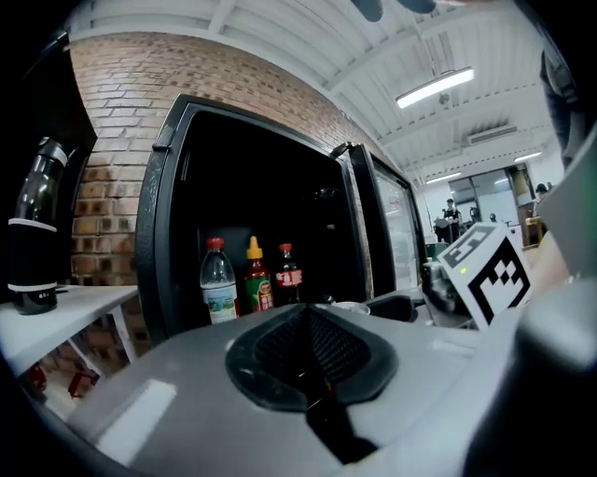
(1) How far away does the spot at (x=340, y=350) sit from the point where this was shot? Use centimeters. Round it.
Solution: 7
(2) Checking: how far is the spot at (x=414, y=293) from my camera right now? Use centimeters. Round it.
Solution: 14
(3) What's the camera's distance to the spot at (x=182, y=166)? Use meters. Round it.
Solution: 0.14
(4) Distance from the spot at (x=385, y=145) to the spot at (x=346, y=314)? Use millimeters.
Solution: 3400
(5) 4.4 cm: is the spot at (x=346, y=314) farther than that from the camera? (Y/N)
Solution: Y
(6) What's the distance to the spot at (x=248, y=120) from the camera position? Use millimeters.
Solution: 181
